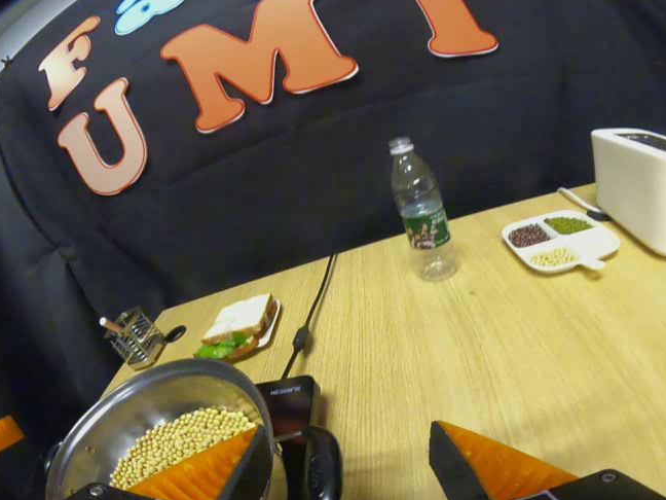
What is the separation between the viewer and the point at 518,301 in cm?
35.5

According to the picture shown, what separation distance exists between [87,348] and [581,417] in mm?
1048

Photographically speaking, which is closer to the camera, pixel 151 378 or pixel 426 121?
pixel 151 378

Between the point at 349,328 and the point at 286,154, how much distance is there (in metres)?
0.44

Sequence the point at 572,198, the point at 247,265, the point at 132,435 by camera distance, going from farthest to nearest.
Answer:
the point at 247,265, the point at 572,198, the point at 132,435

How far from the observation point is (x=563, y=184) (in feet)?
2.07

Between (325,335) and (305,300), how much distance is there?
0.12 metres

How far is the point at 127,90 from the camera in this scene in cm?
55.9

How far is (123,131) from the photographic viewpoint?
0.61 metres

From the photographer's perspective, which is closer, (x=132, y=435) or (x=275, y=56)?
(x=132, y=435)

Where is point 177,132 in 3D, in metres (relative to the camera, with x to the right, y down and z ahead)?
(-0.341, -0.304, 0.628)

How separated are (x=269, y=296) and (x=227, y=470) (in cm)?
42.6

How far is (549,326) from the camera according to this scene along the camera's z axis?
11.65 inches

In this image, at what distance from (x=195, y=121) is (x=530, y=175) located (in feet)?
2.45

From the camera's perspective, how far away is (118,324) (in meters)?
0.52

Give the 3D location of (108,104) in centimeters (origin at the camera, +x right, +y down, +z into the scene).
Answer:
(-52.7, -41.2, 56.8)

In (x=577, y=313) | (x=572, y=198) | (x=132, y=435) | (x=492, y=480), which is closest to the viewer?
(x=492, y=480)

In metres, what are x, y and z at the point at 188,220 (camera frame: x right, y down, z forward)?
(-0.348, -0.088, 0.741)

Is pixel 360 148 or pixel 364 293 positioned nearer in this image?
pixel 364 293

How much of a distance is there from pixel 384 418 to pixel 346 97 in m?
0.62

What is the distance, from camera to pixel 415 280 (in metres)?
0.49

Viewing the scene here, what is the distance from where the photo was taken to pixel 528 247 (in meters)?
0.42

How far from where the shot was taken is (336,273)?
60.8 cm
